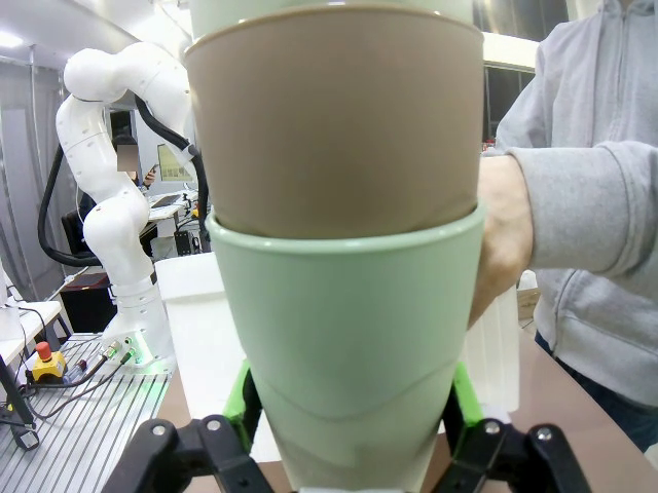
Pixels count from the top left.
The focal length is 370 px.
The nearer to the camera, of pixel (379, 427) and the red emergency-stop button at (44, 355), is pixel (379, 427).
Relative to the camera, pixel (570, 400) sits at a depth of 40.7 cm.
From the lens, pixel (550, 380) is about 45.4 cm away.
